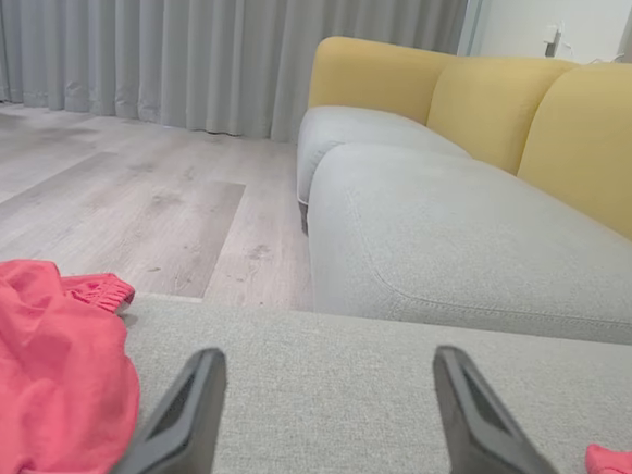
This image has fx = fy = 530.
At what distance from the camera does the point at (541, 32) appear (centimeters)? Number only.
241

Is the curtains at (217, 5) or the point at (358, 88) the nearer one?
point at (358, 88)

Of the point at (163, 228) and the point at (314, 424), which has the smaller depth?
point at (314, 424)

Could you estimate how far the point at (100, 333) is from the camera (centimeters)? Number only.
27

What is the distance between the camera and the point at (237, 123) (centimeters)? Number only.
371

